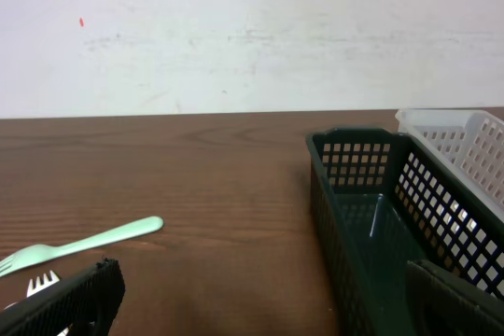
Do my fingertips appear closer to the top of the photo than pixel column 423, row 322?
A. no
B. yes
B
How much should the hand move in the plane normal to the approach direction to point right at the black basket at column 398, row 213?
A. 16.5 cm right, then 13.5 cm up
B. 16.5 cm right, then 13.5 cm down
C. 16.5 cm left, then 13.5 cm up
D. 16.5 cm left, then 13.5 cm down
B
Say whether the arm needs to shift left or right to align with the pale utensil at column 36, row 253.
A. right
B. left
B
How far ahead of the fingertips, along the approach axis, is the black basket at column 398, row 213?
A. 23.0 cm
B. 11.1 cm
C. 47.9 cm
A
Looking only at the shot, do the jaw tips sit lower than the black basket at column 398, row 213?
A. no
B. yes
B
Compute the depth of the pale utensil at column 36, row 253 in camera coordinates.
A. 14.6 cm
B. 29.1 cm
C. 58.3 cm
B
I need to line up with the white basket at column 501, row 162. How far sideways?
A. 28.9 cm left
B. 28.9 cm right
B
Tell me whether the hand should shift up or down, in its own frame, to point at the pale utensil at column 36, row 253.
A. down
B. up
A
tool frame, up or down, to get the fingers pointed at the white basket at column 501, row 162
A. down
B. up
A
